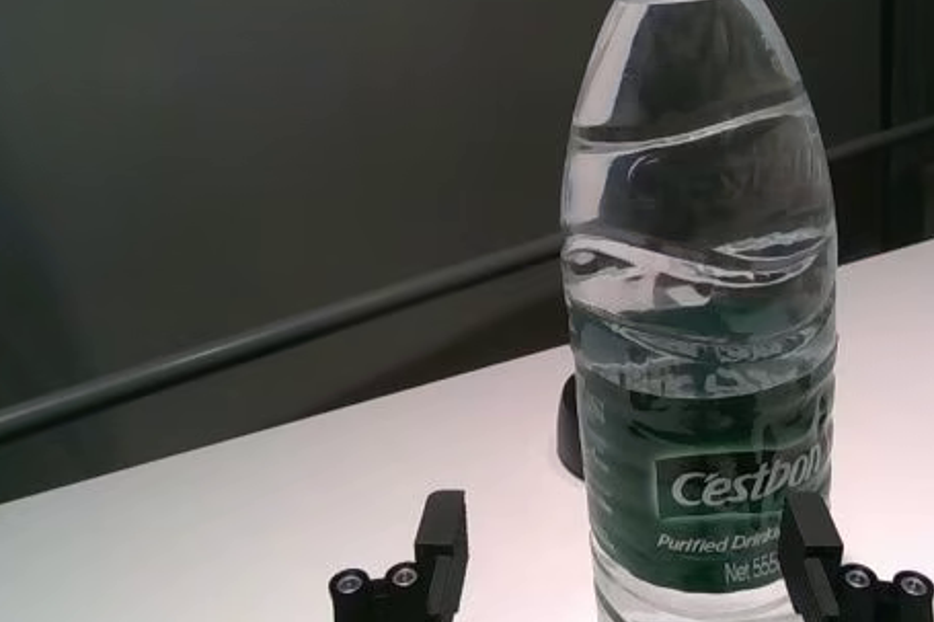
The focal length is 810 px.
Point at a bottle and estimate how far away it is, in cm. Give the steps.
Location: (705, 280)
Endpoints: (560, 262), (835, 265)
Size in pixels = sqrt((835 - 560)^2 + (265 - 262)^2) = 275 px
Actual size: about 6.1 cm
Distance from the camera = focal length * actual size / size in pixels = 810 * 6.1 / 275 = 18.0 cm
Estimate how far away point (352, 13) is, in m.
0.825
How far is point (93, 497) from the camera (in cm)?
38.0
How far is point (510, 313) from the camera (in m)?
1.045
